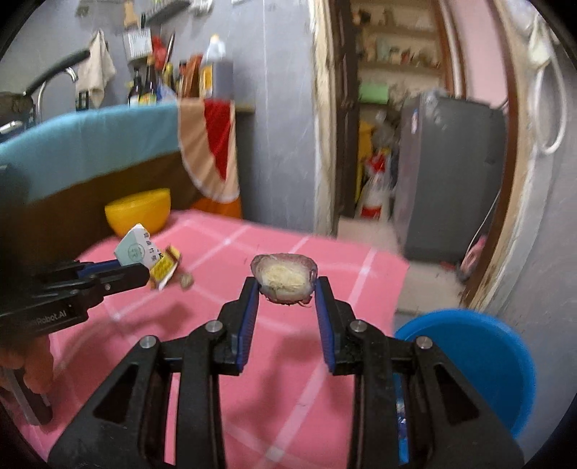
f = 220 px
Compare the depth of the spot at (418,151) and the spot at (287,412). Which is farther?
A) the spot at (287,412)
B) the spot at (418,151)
B
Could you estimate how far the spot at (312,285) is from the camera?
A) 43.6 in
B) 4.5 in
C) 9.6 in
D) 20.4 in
B
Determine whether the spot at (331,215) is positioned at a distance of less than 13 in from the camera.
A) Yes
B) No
B
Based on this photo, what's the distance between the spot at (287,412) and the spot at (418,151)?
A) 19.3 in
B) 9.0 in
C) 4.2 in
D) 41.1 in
D
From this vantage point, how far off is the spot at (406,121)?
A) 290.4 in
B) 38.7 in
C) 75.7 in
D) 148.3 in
B
